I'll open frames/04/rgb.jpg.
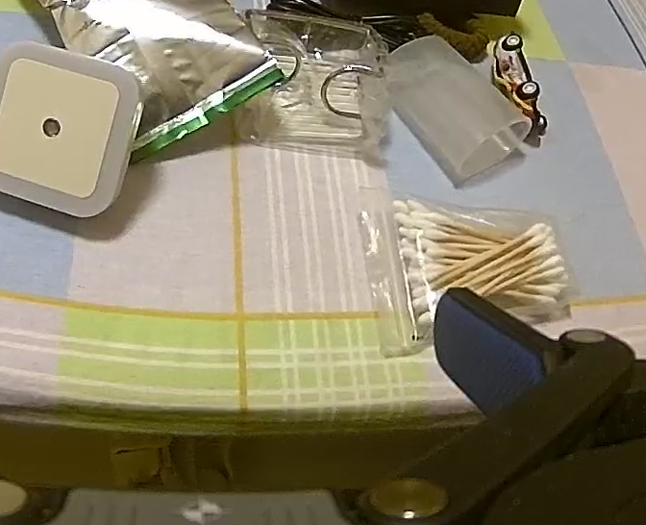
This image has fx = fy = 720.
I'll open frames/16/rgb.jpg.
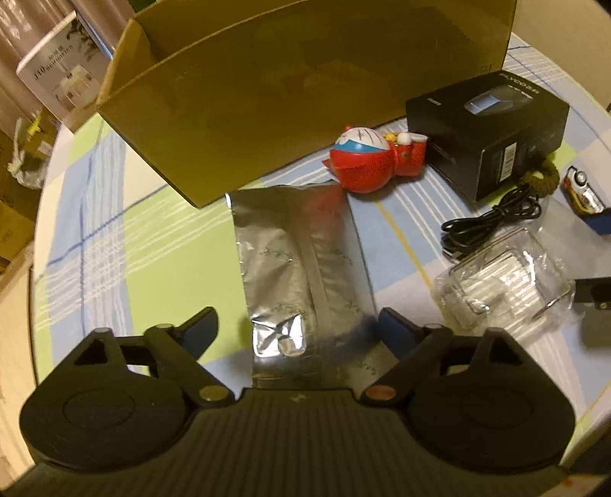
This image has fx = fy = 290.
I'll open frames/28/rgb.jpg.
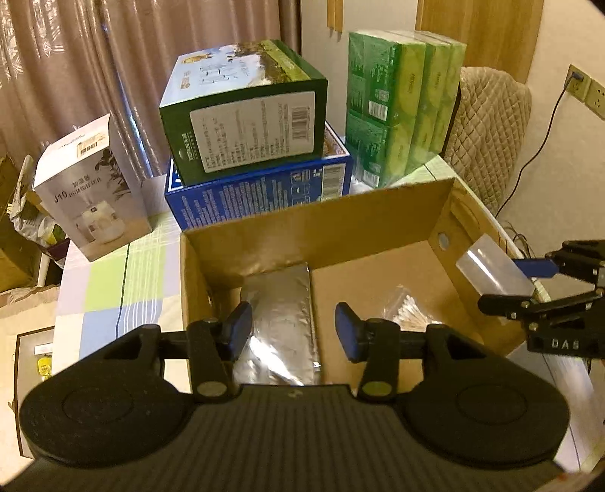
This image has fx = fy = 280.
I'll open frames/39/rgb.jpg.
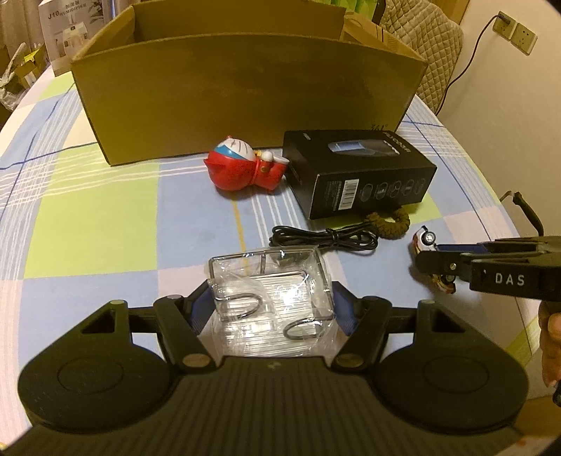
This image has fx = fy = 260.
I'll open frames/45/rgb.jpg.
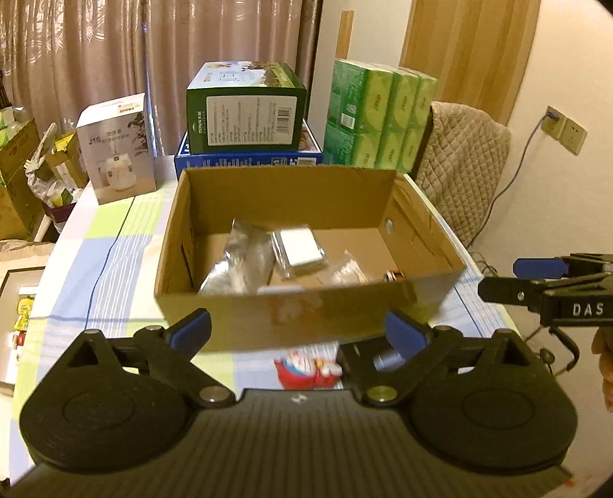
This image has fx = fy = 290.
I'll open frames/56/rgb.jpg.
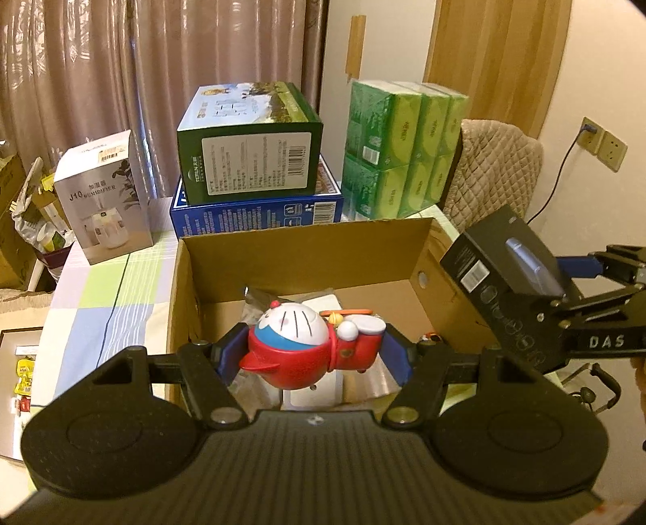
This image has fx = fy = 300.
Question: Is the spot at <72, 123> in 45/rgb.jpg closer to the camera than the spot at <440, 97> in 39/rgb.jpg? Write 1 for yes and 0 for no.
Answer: 0

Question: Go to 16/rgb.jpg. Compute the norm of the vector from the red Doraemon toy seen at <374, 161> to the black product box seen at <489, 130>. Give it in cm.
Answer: approximately 7.8 centimetres

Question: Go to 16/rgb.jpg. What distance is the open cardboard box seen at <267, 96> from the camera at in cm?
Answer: approximately 15.8 centimetres

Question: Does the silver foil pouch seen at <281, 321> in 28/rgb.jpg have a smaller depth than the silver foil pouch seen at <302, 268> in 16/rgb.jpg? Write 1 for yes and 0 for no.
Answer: 0

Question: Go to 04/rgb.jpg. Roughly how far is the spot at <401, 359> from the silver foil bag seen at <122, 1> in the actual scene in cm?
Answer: approximately 20.7 centimetres

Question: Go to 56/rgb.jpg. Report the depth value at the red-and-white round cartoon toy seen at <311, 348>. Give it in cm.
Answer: approximately 12.6 centimetres

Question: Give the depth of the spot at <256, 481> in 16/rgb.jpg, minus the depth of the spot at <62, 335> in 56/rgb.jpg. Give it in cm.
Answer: -29.2 centimetres

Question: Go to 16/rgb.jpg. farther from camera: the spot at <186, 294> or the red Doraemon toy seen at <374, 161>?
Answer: the spot at <186, 294>

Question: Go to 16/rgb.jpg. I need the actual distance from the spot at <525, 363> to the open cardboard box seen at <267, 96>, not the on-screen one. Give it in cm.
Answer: approximately 18.2 centimetres

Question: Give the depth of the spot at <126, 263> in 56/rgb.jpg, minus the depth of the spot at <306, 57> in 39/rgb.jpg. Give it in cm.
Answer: 26.7 centimetres

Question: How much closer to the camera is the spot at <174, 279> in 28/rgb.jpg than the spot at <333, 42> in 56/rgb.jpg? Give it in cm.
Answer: 60.4 centimetres

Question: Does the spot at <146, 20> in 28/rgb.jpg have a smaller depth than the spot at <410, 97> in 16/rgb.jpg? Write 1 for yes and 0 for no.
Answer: 0

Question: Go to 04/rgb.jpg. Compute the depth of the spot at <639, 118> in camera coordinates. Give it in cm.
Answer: approximately 42.9 centimetres

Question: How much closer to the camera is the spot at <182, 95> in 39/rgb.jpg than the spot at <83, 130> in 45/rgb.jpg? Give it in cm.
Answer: 17.6 centimetres

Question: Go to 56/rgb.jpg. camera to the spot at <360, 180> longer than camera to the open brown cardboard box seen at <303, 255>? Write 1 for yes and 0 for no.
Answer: 1

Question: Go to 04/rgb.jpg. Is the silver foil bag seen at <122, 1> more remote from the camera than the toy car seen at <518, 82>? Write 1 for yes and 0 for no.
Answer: 0

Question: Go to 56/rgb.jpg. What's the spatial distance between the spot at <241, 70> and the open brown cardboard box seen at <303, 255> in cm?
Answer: approximately 115.0 centimetres

